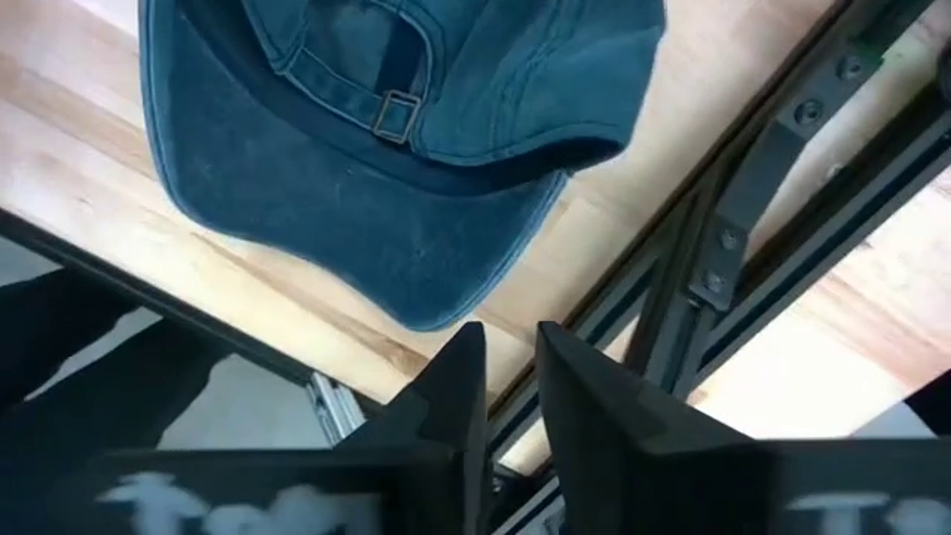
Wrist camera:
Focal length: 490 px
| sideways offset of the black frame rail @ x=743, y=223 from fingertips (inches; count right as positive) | +4 |
